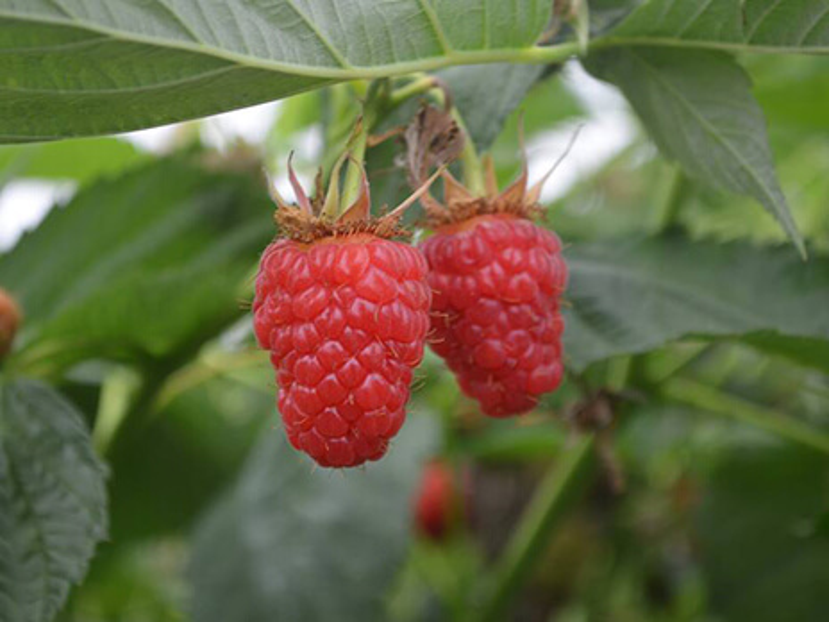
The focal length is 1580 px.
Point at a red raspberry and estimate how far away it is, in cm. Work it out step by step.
Location: (340, 329)
Endpoints: (318, 201), (347, 465)
Size in the image = sqrt((347 - 318)^2 + (465 - 201)^2) = 266 px
Real size: about 3.0 cm
Depth = focal length * real size / size in the image = 1580 * 3.0 / 266 = 17.8 cm
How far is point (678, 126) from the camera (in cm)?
20.0
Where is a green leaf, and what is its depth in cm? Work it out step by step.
Location: (701, 118)
Endpoints: (620, 49), (803, 247)
Size in the image = sqrt((803 - 620)^2 + (247 - 49)^2) = 270 px
Real size: about 3.4 cm
Depth = focal length * real size / size in the image = 1580 * 3.4 / 270 = 19.9 cm
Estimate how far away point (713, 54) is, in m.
0.196
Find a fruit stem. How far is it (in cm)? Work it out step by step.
Location: (360, 138)
Endpoints: (343, 211), (376, 81)
Size in the image = sqrt((376 - 343)^2 + (211 - 81)^2) = 134 px
Real size: about 1.6 cm
Depth = focal length * real size / size in the image = 1580 * 1.6 / 134 = 18.9 cm
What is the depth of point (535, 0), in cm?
18.6
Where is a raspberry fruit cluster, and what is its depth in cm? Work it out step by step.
Location: (408, 297)
Endpoints: (279, 372), (551, 233)
Size in the image = sqrt((551 - 279)^2 + (372 - 233)^2) = 305 px
Real size: about 3.6 cm
Depth = focal length * real size / size in the image = 1580 * 3.6 / 305 = 18.6 cm
